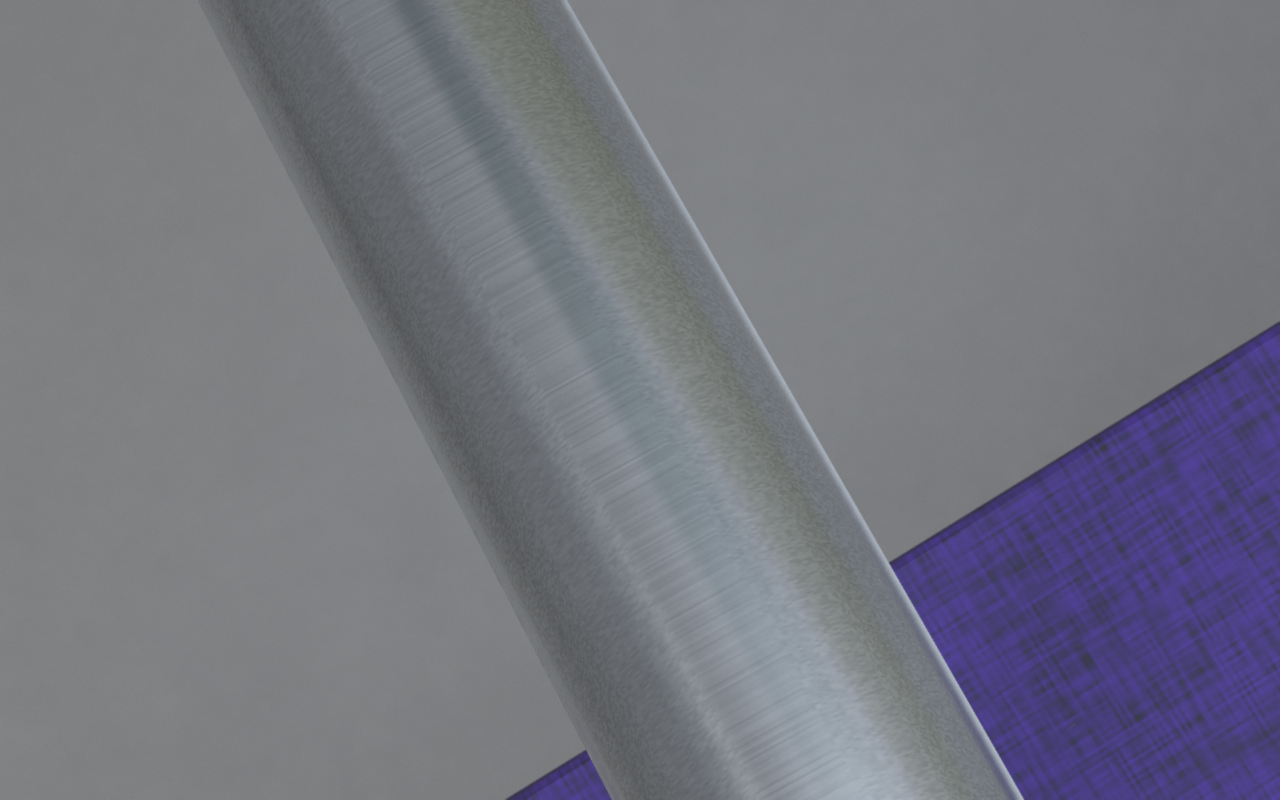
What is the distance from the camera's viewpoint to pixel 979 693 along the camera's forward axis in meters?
1.133

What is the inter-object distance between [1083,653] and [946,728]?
2.149 ft

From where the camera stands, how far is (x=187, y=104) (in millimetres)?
2079

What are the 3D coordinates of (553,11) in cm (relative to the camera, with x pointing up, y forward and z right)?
(5.0, 53.6, -1.1)

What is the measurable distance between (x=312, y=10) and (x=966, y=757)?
0.430ft

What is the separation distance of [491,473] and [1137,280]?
159.3 centimetres

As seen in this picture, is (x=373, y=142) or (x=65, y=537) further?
(x=65, y=537)

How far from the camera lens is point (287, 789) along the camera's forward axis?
206.8 centimetres

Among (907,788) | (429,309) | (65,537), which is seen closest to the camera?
(907,788)

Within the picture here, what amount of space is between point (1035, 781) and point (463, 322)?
2.113 feet

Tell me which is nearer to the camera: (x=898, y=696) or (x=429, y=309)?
(x=898, y=696)

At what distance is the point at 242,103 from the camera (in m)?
2.079

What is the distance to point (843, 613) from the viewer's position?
487mm

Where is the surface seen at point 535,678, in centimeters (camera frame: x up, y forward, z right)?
(-13.8, 206.9, -5.2)

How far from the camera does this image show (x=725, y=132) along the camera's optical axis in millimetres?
2078

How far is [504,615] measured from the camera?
2.070m

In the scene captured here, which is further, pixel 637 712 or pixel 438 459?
pixel 438 459

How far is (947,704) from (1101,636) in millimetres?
653

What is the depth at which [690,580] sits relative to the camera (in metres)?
0.488

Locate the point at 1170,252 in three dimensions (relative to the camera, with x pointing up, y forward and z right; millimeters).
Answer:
(73, 2076, 264)

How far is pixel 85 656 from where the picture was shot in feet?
6.791

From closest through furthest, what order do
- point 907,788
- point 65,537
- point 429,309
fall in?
point 907,788 < point 429,309 < point 65,537

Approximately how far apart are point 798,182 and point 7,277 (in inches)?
15.63
